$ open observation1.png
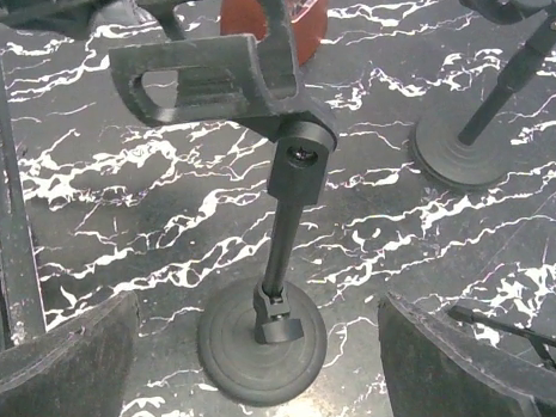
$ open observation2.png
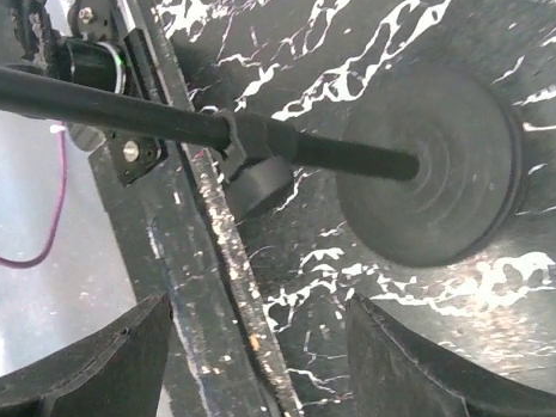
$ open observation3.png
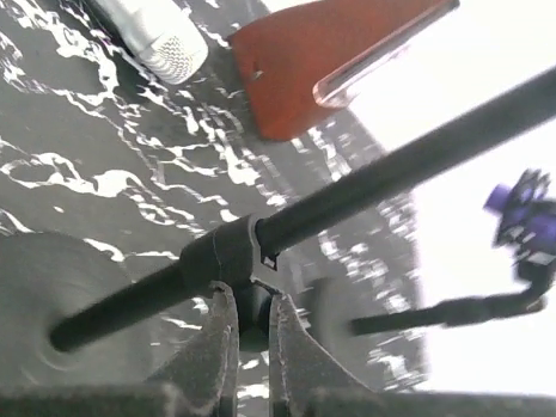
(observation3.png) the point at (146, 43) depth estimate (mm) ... 320
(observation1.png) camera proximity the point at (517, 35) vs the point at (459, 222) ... point at (459, 222)
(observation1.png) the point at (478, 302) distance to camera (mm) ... 450
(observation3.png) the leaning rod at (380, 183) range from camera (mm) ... 131
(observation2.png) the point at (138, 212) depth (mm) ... 457
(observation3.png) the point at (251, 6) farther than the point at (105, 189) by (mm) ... 230
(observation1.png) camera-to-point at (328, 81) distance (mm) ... 555
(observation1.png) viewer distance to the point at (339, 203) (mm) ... 486
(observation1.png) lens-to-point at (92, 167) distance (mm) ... 482
